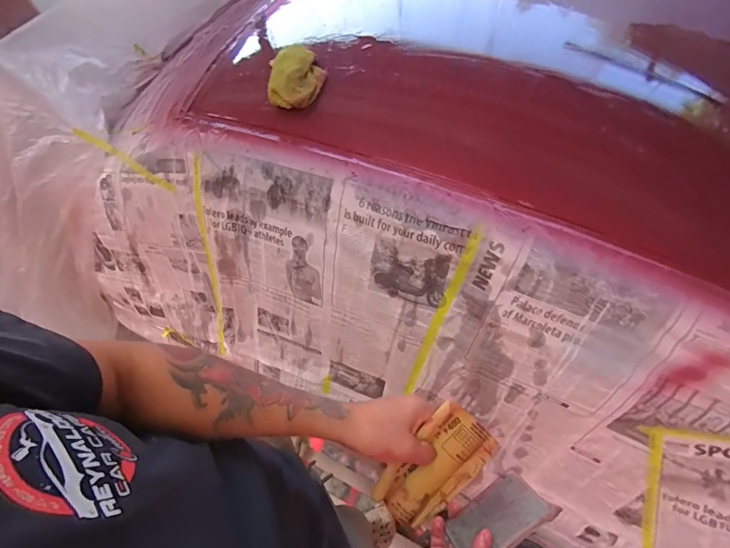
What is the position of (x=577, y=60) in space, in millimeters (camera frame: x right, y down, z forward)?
(1167, -1171, 2072)

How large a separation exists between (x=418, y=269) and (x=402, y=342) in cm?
16.9

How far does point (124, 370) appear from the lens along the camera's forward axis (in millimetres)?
322

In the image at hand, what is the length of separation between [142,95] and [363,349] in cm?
88.5

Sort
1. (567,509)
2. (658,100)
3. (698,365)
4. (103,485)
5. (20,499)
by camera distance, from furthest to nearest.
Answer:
(658,100)
(567,509)
(698,365)
(103,485)
(20,499)

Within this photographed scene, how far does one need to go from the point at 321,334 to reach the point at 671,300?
627 mm

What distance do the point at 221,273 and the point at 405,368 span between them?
1.514ft

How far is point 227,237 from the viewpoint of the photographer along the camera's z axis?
0.802m

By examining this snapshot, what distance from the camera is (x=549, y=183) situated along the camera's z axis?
1669mm

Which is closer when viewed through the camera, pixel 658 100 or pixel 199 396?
pixel 199 396

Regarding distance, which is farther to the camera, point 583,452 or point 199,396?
point 583,452

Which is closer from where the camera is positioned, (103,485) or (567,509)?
(103,485)

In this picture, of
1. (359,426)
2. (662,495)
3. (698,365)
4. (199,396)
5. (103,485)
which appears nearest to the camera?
(103,485)

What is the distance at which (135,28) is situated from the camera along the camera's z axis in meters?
1.039

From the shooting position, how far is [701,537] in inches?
27.00

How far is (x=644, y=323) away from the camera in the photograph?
22.06 inches

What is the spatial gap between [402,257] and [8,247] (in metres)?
1.144

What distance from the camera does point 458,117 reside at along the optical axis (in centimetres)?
154.6

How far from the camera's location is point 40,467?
0.184 meters

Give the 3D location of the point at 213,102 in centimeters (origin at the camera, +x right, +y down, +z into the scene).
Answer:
(-41.7, -47.2, 104.0)

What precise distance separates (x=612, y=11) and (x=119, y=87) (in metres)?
2.108

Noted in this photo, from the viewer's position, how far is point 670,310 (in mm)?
545

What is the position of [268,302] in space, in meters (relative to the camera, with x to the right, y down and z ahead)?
(-0.222, 0.067, 0.870)
